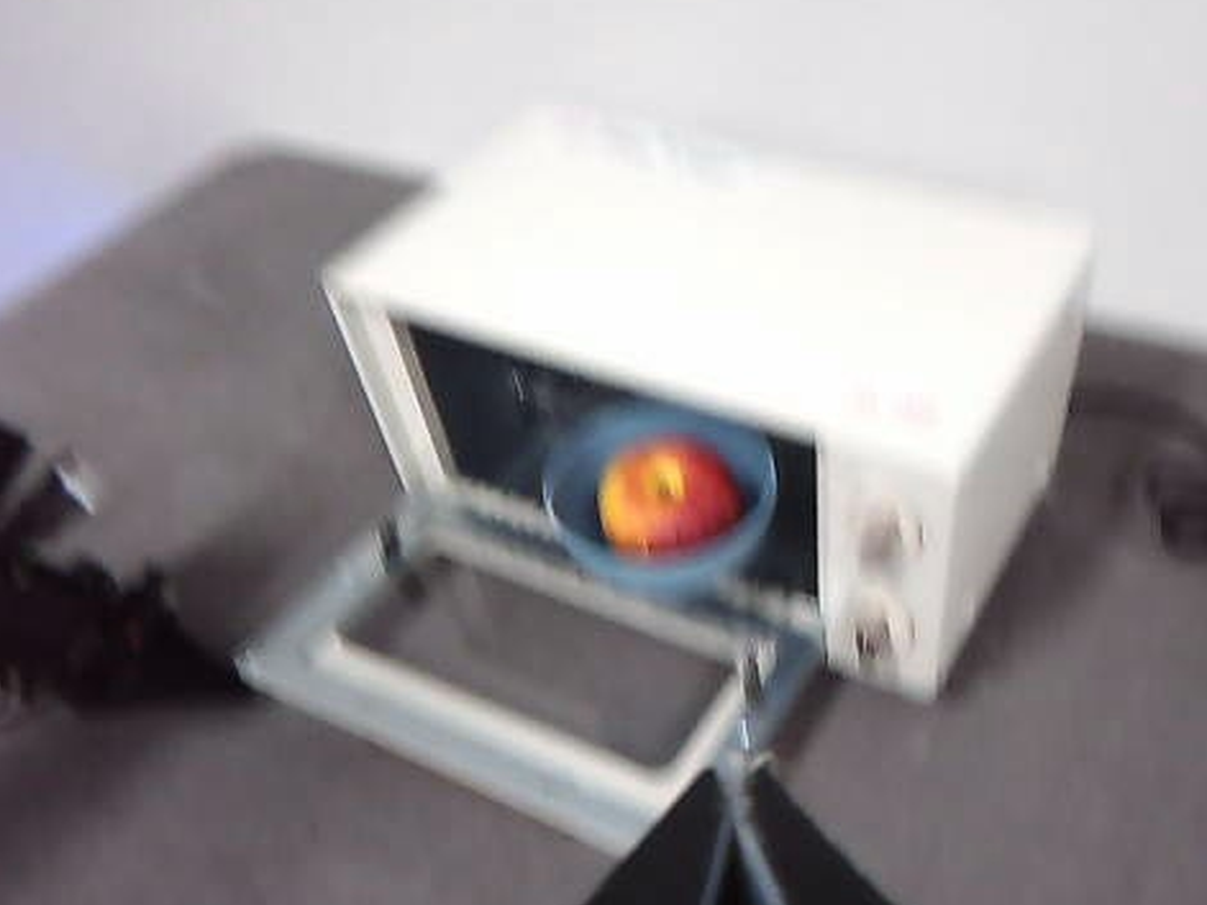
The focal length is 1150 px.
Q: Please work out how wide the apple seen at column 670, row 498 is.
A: 7 centimeters
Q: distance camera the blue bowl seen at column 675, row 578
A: 55 centimeters
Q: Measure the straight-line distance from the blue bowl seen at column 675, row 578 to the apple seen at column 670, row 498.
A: 4 centimeters
